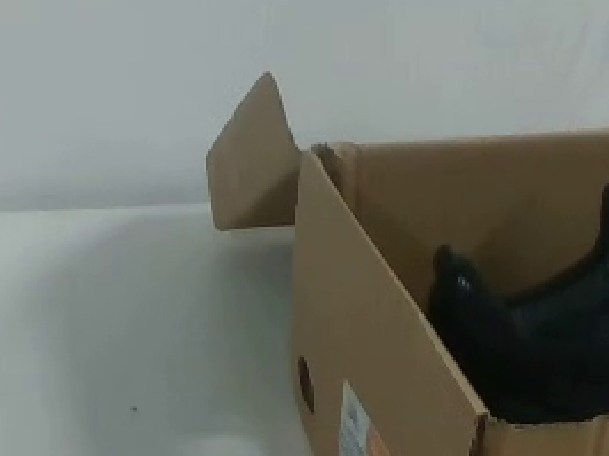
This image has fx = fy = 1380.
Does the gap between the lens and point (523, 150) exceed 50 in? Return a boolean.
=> False
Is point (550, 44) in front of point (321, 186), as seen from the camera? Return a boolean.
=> False
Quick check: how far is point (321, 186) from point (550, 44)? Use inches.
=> 12.6 in
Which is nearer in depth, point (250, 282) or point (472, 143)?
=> Point (472, 143)
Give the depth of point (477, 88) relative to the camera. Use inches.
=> 32.7 in
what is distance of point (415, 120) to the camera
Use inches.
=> 32.8 in
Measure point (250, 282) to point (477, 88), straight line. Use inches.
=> 7.6 in
